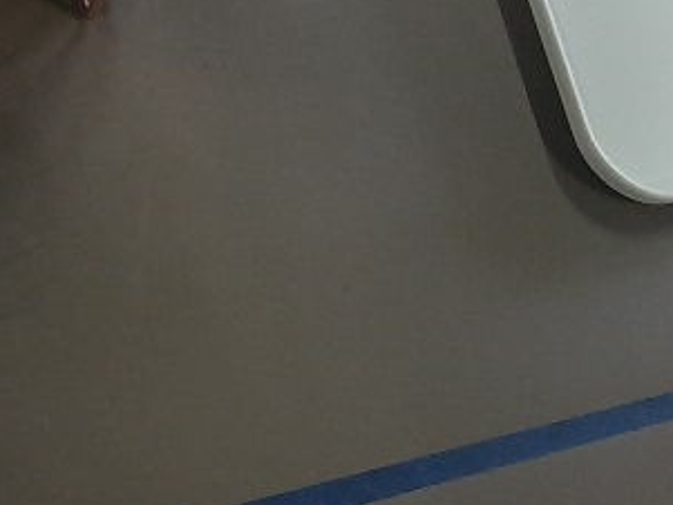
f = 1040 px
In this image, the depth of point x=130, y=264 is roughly 0.325m.
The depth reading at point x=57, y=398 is 0.305m.
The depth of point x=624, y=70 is 0.416m.
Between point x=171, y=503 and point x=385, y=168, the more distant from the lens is point x=385, y=168.
